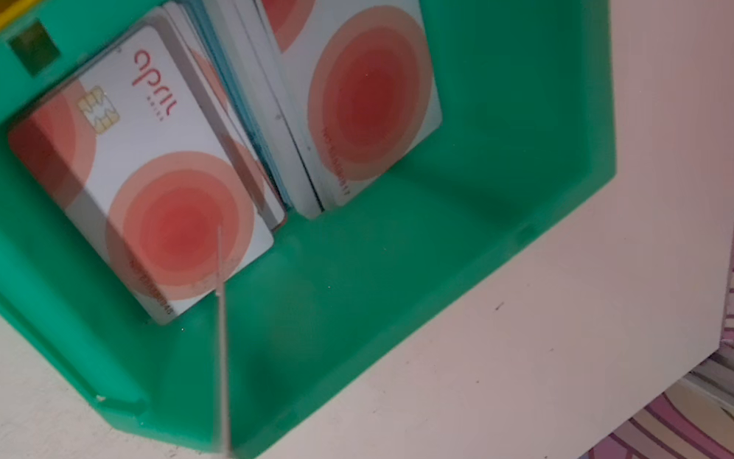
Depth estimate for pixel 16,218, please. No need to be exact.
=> 12 centimetres
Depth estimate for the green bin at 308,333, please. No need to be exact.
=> 16 centimetres
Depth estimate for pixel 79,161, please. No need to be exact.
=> 14 centimetres
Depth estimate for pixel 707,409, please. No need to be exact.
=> 53 centimetres
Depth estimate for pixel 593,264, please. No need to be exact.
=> 35 centimetres
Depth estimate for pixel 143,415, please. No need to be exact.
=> 15 centimetres
